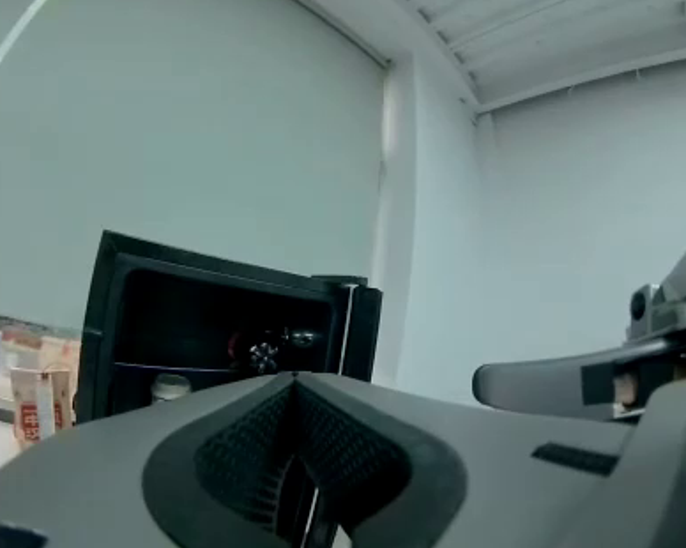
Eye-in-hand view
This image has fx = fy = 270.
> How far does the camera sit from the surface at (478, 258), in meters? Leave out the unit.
1.862
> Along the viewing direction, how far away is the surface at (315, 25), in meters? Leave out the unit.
1.103
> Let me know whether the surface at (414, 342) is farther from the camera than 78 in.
no
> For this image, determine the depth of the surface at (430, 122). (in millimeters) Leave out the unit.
1452
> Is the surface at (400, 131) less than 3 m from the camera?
yes
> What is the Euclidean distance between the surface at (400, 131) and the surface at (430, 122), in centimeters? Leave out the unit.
22.6
